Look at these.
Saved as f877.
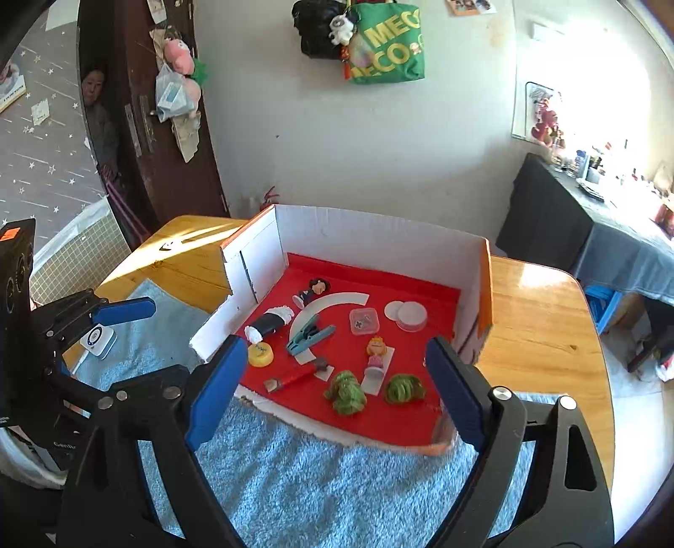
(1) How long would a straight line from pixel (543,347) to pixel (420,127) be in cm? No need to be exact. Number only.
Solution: 109
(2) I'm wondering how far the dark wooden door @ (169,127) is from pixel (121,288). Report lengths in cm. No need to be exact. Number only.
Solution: 92
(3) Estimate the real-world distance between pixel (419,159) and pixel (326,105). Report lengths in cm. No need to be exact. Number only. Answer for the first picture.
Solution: 53
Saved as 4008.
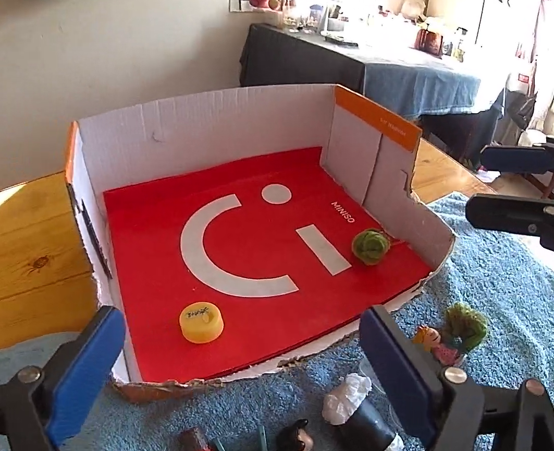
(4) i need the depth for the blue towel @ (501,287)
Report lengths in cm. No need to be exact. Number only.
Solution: 28
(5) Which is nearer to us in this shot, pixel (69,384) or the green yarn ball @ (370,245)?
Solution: pixel (69,384)
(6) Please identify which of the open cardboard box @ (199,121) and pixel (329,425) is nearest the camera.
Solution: pixel (329,425)
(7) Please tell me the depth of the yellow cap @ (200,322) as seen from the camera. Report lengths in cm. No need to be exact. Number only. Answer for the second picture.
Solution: 20
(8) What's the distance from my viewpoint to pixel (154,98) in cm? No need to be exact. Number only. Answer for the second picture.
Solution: 116
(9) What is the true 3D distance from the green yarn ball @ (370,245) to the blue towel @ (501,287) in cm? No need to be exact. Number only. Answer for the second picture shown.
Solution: 17
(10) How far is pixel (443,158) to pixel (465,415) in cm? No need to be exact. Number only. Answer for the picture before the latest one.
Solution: 125
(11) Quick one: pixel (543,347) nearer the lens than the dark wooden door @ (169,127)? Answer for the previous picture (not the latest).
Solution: yes
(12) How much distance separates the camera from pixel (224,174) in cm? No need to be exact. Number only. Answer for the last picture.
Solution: 34
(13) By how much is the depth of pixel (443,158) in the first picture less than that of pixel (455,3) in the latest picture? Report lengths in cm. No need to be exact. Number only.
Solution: 24
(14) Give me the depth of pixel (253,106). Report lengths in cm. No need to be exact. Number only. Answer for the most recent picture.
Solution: 31
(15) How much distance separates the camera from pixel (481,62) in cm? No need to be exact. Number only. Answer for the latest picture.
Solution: 121
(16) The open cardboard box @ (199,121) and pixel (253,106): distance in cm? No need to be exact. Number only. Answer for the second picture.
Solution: 6
